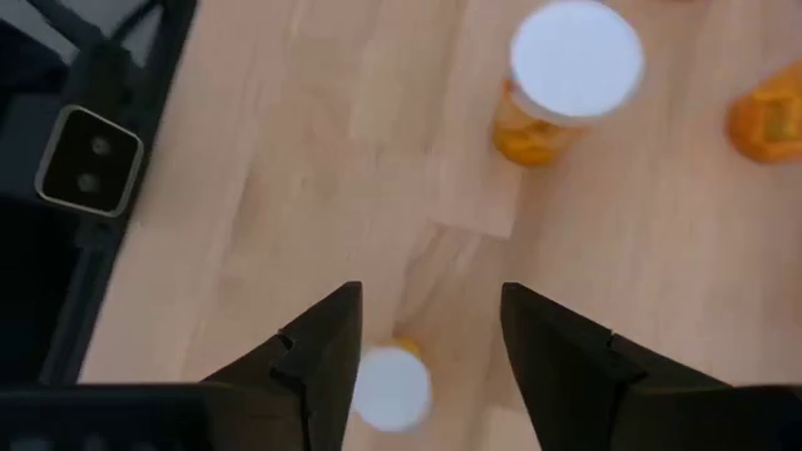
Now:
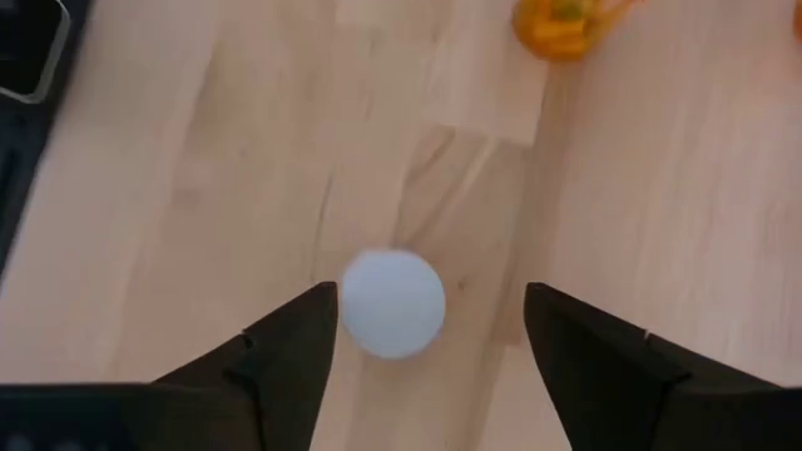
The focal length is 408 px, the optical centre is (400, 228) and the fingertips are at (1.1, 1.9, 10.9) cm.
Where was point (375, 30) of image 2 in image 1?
[380, 144]
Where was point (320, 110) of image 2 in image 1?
[336, 212]
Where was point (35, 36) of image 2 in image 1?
[119, 167]
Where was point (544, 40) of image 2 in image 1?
[517, 151]
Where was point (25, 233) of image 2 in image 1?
[106, 310]
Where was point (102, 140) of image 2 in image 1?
[165, 238]
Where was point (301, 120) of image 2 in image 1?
[321, 221]
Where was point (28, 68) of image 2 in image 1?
[112, 192]
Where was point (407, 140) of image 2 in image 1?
[406, 237]
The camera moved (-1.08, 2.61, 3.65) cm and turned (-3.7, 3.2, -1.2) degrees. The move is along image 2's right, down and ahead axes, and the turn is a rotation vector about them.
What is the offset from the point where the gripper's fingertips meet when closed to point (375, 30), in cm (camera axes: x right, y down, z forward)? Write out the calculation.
Same point in image 1: (380, 144)
Lens distortion: small
Corrected for the turn = (380, 144) rotated by (3.7, -3.2, 1.2) degrees = (359, 115)
Shift in y = 115 − 30 = 85 px
Pixels from centre = 115 − 228 = -113 px
Depth = (focal length × move down − pixels from centre × move ahead) / shift = (408 × 2.61 − (-113) × 3.65) / 85 = (1064.88 − (-412.45)) / 85 = 1477.33 / 85 = 17.4 cm
Right of the camera = (x − centre x) × depth / focal length = (375 − 400) × 17.4 / 408 = -1.1 cm
Down from the camera = (y − centre y) × depth / focal length = (30 − 228) × 17.4 / 408 = -8.4 cm
Offset = (right, down, depth) − fingertips = (-1.1, -8.4, 17.4) − (1.1, 1.9, 10.9) = (-2.2, -10.3, 6.5) cm
Would the fingertips close on that exact spot? no
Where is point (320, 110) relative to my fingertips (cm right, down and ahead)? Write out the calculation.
Same point in image 1: (336, 212)
Lens distortion: small
Corrected for the turn = (336, 212) rotated by (3.7, -3.2, 1.2) degrees = (313, 184)
Shift in y = 184 − 110 = 74 px
Pixels from centre = 184 − 228 = -44 px
Depth = (focal length × move down − pixels from centre × move ahead) / shift = (408 × 2.61 − (-44) × 3.65) / 74 = (1064.88 − (-160.6)) / 74 = 1225.48 / 74 = 16.6 cm
Right of the camera = (x − centre x) × depth / focal length = (320 − 400) × 16.6 / 408 = -3.3 cm
Down from the camera = (y − centre y) × depth / focal length = (110 − 228) × 16.6 / 408 = -4.8 cm
Offset = (right, down, depth) − fingertips = (-3.3, -4.8, 16.6) − (1.1, 1.9, 10.9) = (-4.4, -6.7, 5.7) cm
Would the fingertips close on that exact spot? no
